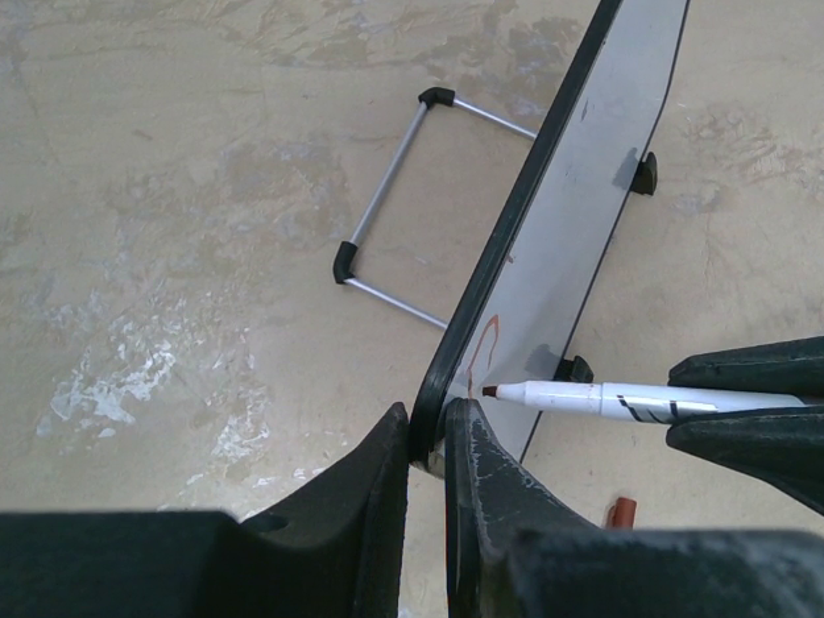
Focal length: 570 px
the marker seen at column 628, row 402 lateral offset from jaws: Right by 5.0 centimetres
